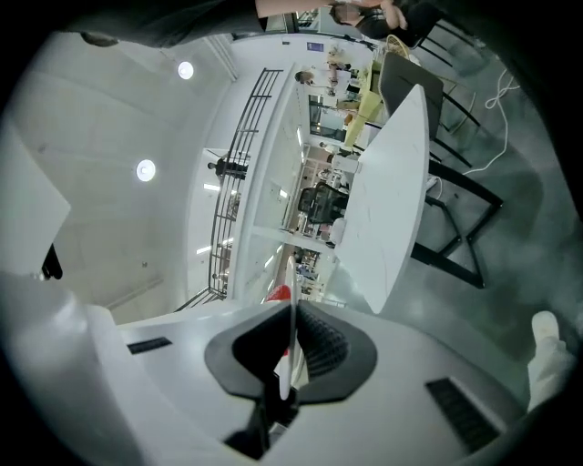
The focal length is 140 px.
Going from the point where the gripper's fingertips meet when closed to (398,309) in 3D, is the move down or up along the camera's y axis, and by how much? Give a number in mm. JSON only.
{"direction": "down", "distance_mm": 661}

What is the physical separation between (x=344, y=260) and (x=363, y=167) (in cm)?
59.2

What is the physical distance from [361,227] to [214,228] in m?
4.444

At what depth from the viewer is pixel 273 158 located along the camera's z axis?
3.750 m

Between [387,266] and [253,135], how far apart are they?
4.645 meters

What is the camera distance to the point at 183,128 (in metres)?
3.006

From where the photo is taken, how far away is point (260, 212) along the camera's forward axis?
3966mm

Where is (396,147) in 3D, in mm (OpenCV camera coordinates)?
(364, -301, 374)

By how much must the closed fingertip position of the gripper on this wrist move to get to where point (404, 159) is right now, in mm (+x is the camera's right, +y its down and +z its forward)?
(343, -275, 214)

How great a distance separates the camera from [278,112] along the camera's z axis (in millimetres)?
3218

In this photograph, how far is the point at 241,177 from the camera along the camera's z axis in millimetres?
3831

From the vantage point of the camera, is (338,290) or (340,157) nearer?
(340,157)

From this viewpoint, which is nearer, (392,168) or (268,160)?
(392,168)

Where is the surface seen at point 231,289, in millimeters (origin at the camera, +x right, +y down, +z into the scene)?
(-1988, 1839, 4007)

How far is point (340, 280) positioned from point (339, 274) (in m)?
0.222

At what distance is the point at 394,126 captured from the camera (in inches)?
15.17

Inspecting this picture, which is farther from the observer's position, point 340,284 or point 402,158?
point 340,284

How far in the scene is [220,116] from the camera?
370.6 centimetres

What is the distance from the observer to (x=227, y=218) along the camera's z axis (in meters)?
4.019

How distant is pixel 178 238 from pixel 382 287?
18.902ft

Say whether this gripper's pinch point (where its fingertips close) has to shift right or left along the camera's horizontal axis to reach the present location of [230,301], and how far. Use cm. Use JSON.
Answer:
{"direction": "left", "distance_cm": 214.4}

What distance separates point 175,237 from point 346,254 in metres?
5.477

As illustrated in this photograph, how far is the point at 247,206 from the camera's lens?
3.662 meters

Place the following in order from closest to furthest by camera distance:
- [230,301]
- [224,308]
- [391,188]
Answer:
[391,188]
[224,308]
[230,301]

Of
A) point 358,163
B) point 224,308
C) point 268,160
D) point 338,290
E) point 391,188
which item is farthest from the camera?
point 268,160

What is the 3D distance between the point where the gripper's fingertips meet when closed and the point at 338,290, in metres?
3.172

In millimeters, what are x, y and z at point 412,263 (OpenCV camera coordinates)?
(1107, 289, 1039)
